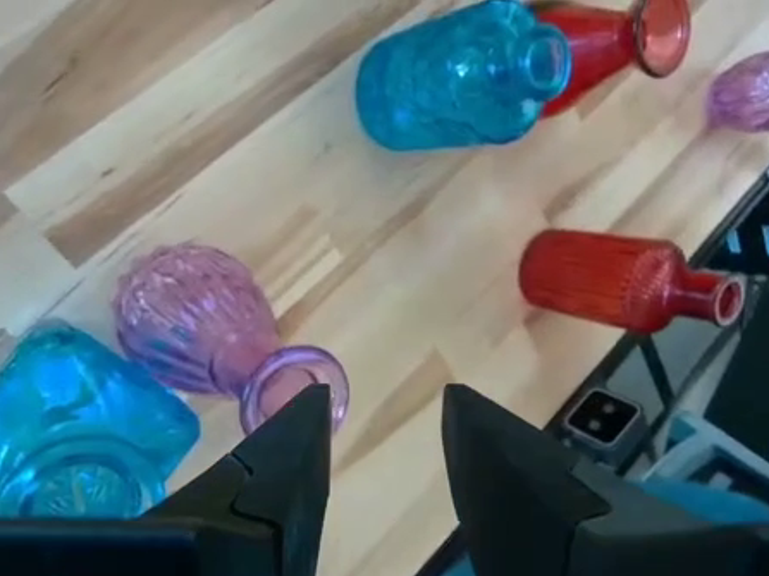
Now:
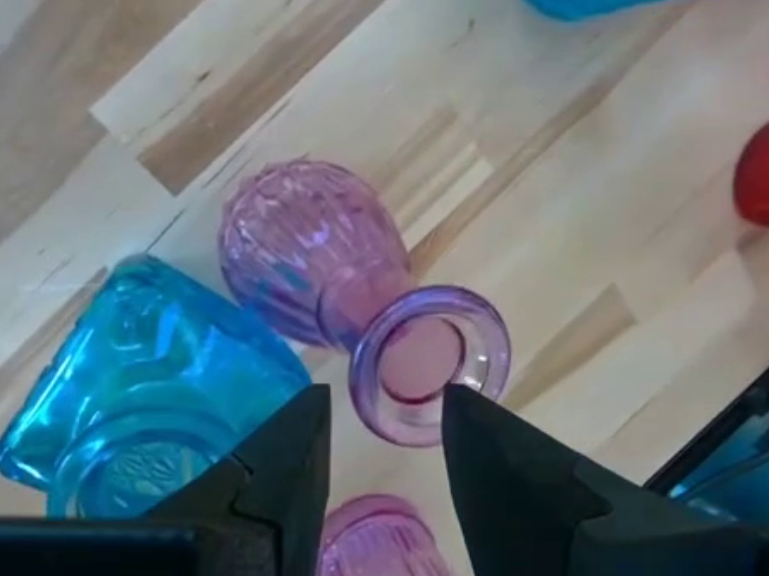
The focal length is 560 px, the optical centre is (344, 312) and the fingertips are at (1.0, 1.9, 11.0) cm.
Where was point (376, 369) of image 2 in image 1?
[258, 410]
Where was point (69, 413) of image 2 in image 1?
out of view
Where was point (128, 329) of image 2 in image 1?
[50, 378]
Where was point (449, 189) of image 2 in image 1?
[309, 272]
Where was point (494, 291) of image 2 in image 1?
[343, 352]
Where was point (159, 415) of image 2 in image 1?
[85, 443]
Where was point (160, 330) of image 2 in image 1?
[78, 380]
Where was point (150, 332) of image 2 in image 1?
[71, 381]
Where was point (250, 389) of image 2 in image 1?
[156, 427]
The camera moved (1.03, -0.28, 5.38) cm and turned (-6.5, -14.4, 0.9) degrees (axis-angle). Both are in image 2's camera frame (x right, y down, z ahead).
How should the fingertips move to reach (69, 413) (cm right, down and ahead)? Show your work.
Match in image 1: out of view, so can't triangulate
Depth by eye ≈ 13.7 cm
Right of the camera = (x − centre x) × depth / focal length = (69 − 344) × 13.7 / 560 = -6.7 cm
Down from the camera = (y − centre y) × depth / focal length = (413 − 312) × 13.7 / 560 = 2.5 cm
From the fingertips = (right, down, depth) − fingertips = (-6.7, 2.5, 13.7) − (1.0, 1.9, 11.0) = (-7.7, 0.6, 2.7) cm
If I closed now, would that point be between the fingertips? no
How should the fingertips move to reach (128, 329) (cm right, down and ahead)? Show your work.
Match in image 1: (50, 378)
Lens distortion: small
Corrected for the turn = (50, 378) rotated by (6.5, 14.4, -0.9) degrees = (214, 314)
Parallax in x = 214 − 128 = 86 px
Pixels from centre = 214 − 344 = -130 px
Depth = (focal length × move right − pixels from centre × move ahead) / parallax = (560 × 1.03 − (-130) × 5.38) / 86 = (576.8 − (-699.4)) / 86 = 1276.2 / 86 = 14.8 cm
Right of the camera = (x − centre x) × depth / focal length = (128 − 344) × 14.8 / 560 = -5.7 cm
Down from the camera = (y − centre y) × depth / focal length = (329 − 312) × 14.8 / 560 = 0.4 cm
From the fingertips = (right, down, depth) − fingertips = (-5.7, 0.4, 14.8) − (1.0, 1.9, 11.0) = (-6.7, -1.5, 3.8) cm
If I closed now, would that point be between the fingertips? no
